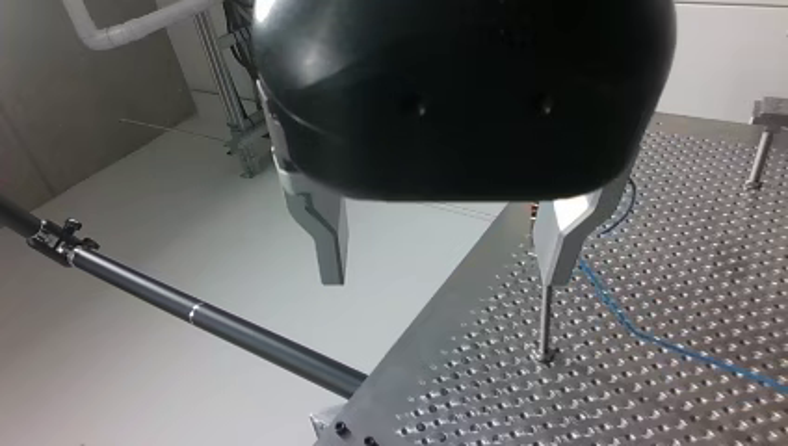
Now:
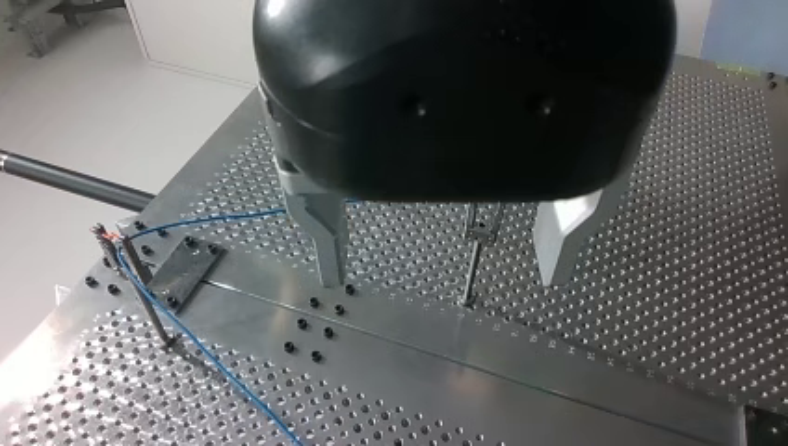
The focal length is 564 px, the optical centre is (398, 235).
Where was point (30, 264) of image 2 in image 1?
[215, 392]
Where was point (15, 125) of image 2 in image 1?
[222, 243]
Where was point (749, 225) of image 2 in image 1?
out of view
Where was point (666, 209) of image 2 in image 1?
out of view
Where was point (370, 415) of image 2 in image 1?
out of view
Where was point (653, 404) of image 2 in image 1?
out of view
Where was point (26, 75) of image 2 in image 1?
[237, 195]
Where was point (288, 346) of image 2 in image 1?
out of view
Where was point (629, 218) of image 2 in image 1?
out of view
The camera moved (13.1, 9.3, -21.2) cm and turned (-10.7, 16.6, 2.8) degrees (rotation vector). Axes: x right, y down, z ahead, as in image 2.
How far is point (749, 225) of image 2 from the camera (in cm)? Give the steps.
Match in image 1: out of view, so can't triangulate
Depth ≈ 73.4 cm
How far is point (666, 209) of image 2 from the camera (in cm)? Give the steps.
Match in image 1: out of view, so can't triangulate
Depth ≈ 74.8 cm
